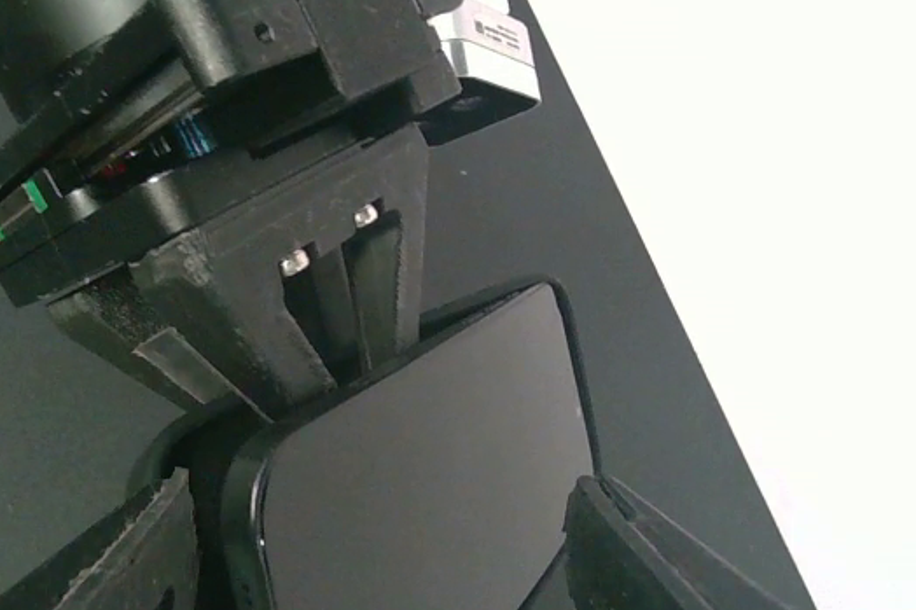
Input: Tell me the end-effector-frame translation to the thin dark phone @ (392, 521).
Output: Along the gripper's own axes, the thin dark phone @ (392, 521) is offset from the fingertips by 0.002 m to the right, 0.025 m down and 0.023 m forward.
